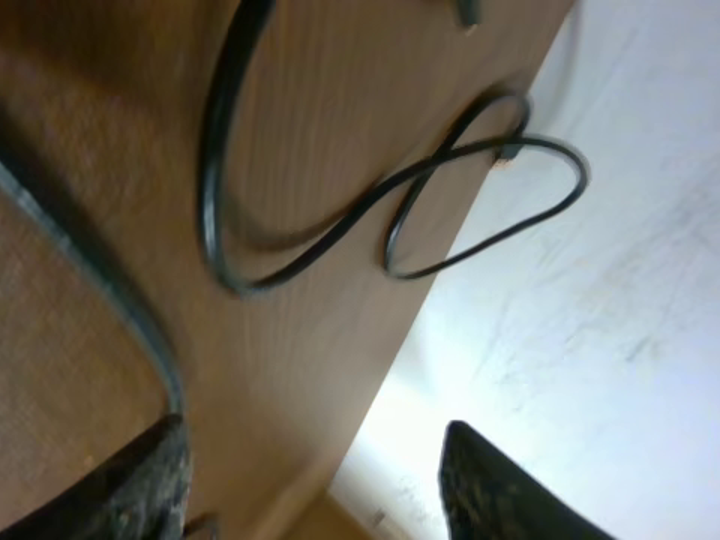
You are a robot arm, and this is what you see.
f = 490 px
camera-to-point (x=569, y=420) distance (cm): 51.2
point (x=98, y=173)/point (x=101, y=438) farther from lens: point (x=101, y=438)
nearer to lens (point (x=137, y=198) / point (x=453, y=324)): point (x=137, y=198)
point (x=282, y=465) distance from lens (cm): 46.5
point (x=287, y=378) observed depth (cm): 29.6
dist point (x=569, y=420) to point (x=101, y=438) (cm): 47.3
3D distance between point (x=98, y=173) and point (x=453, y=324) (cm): 47.6
